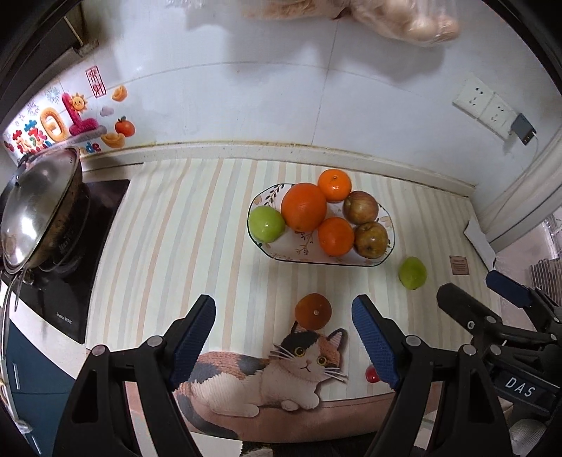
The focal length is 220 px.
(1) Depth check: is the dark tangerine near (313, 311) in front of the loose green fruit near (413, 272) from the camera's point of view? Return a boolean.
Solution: True
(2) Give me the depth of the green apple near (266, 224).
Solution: Approximately 0.334 meters
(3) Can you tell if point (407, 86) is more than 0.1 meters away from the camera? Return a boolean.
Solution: True
